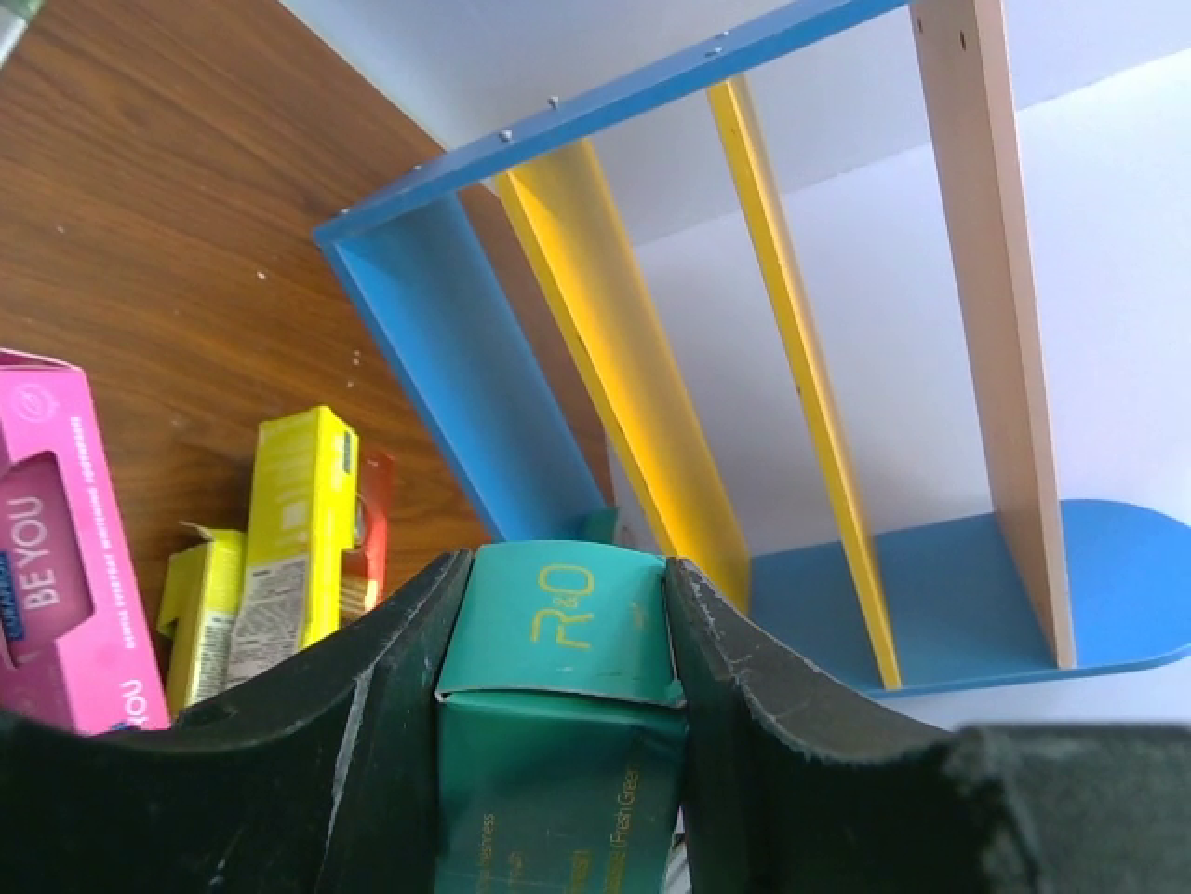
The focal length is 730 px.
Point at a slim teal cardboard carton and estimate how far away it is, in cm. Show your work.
Position in the image: (561, 693)
Endpoints: (439, 717), (683, 719)
Apparent span = sqrt((683 - 439)^2 + (719 - 717)^2) = 244 px
True span ≈ 3.5 cm
Distance = focal length * true span / apparent span = 730 * 3.5 / 244 = 10.5 cm
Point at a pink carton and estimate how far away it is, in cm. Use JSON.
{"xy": [77, 647], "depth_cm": 24.9}
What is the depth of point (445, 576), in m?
0.13
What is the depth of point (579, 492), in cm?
74.9
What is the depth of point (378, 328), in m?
0.50
